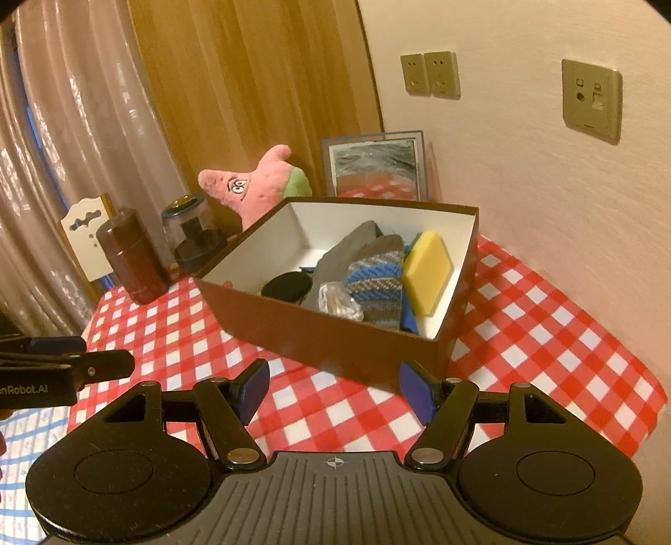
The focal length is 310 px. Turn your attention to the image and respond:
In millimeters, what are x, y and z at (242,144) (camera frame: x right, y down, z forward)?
(-209, -290, 647)

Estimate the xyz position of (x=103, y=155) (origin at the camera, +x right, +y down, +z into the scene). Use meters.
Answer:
(-1.080, -0.569, 1.103)

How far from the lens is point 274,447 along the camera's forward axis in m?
0.312

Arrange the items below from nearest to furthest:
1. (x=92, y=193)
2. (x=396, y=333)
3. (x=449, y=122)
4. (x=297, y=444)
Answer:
(x=396, y=333) < (x=297, y=444) < (x=449, y=122) < (x=92, y=193)

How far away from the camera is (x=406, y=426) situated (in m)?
0.302

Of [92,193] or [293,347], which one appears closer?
[293,347]

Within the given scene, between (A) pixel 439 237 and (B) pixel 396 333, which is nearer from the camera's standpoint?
(B) pixel 396 333

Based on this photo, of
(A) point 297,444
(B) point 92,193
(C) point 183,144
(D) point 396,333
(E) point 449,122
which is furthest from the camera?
(B) point 92,193

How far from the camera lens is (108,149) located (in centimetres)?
111.0

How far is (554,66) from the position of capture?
0.251 meters

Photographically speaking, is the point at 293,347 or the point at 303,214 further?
the point at 303,214

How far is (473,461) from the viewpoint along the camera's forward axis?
51 mm

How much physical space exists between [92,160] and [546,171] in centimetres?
167.6

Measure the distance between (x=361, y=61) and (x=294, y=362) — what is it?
0.681 meters

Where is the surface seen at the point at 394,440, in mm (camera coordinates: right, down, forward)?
(63, 174, 291)

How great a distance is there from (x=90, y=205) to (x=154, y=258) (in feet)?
3.029

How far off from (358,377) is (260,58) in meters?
0.652

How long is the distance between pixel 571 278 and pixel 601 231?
0.097 meters

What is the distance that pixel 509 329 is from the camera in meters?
0.365

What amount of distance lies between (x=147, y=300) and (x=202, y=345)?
0.241m

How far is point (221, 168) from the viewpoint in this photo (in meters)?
0.655

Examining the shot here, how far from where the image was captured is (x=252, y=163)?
679 mm

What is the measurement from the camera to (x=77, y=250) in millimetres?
1156
